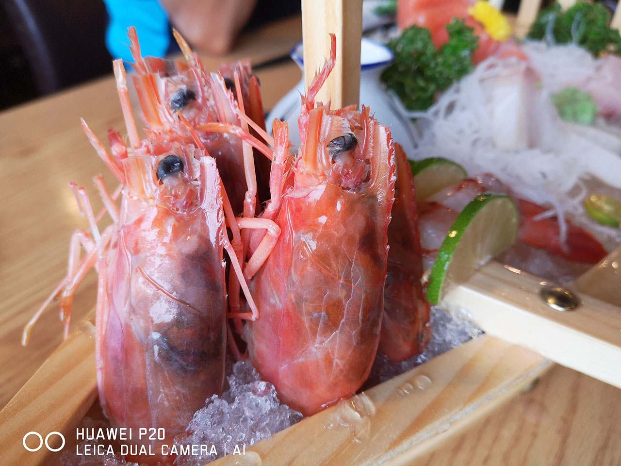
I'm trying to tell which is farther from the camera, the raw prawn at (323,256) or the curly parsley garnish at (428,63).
The curly parsley garnish

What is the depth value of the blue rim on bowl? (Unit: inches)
10.8 inches

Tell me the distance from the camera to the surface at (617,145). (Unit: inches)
11.8 inches

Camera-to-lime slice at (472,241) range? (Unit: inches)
7.4 inches

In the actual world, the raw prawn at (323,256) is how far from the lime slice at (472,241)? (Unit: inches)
2.4 inches

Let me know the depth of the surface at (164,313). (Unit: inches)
6.0 inches

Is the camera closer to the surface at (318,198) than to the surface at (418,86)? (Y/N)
Y

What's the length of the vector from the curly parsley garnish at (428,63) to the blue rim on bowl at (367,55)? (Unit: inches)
2.3 inches

